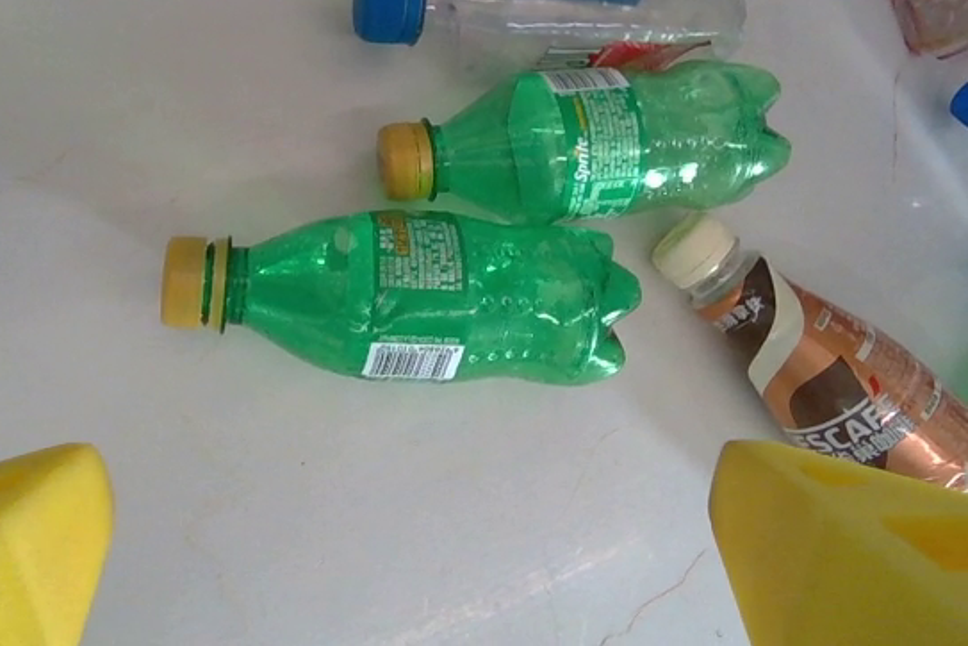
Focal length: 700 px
(1) Suppose the robot spins its wrist half a turn around the camera's viewing axis. Would the latter bottle @ (847,393) then appear left or right of the yellow cap @ (403,143)?
Solution: left
(2) Because of the latter bottle @ (847,393), which side of the frame is the safe lane, right or left?
Solution: left
(3) Discarding the one that sits higher in the picture, which of the latter bottle @ (847,393) or the yellow cap @ (403,143) is kept?
Solution: the latter bottle
